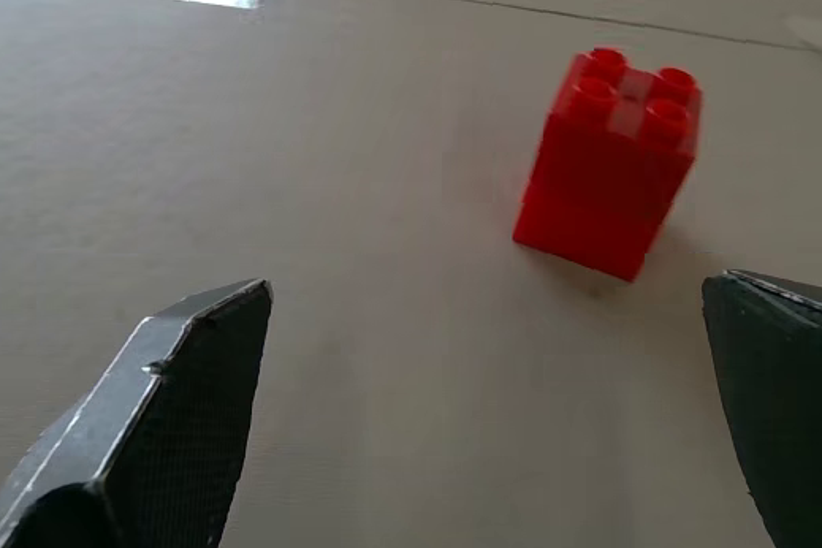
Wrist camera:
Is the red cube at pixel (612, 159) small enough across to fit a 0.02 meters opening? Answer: nope
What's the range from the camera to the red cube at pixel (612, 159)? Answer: The camera is 14.3 centimeters from the red cube at pixel (612, 159).
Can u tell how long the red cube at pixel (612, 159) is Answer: Estimated 5.2 centimeters.
